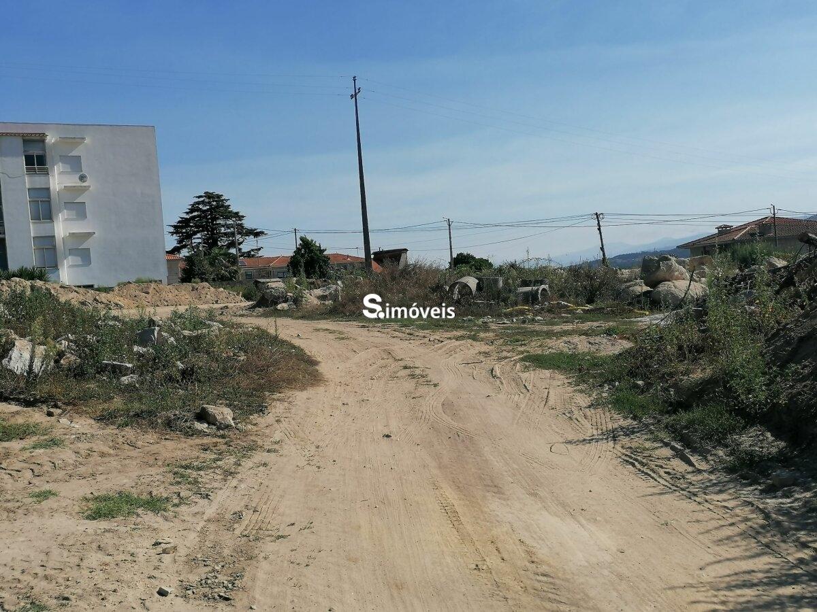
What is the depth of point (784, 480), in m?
6.109
